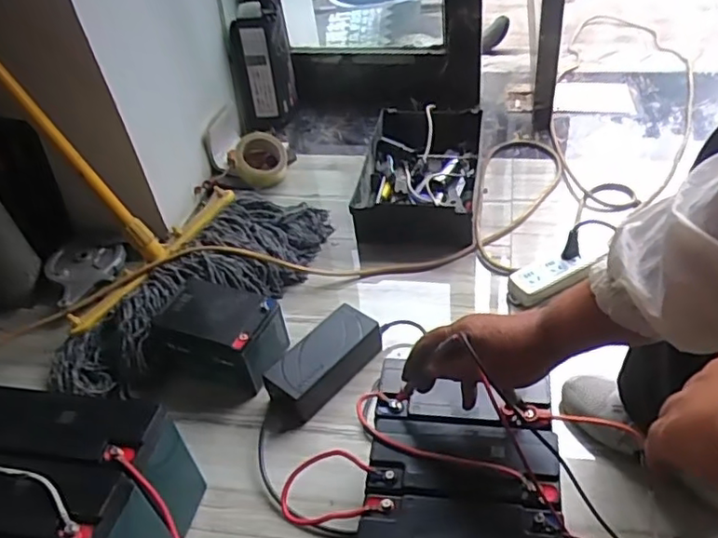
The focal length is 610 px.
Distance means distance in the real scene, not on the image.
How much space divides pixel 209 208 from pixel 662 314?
0.848 metres

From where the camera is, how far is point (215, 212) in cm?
106.6

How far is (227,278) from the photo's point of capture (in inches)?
37.60

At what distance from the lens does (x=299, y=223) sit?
109.0 centimetres

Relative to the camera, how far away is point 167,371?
34.74 inches

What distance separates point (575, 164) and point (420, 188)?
326mm

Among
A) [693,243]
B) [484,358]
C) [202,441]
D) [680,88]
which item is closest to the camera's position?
[693,243]

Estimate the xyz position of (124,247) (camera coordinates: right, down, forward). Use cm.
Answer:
(-41.5, -3.9, 110.6)

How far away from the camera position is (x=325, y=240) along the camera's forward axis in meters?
1.095

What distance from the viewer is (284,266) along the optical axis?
3.274 feet

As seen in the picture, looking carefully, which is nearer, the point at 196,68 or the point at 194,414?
the point at 194,414

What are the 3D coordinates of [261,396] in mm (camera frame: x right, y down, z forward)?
(-135, 178, 854)

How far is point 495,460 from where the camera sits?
0.552m

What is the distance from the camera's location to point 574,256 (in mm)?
937

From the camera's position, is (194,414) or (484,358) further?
(194,414)

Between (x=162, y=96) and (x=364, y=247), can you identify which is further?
(x=162, y=96)

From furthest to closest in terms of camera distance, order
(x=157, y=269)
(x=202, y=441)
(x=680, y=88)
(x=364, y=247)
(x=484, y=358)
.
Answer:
(x=680, y=88)
(x=364, y=247)
(x=157, y=269)
(x=202, y=441)
(x=484, y=358)

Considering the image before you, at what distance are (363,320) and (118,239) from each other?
0.534 m

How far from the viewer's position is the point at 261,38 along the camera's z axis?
1299mm

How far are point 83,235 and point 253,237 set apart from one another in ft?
1.127

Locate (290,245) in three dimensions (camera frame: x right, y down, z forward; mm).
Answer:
(-118, -41, 1054)

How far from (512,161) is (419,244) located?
0.329m

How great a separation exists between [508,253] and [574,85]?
0.662 meters
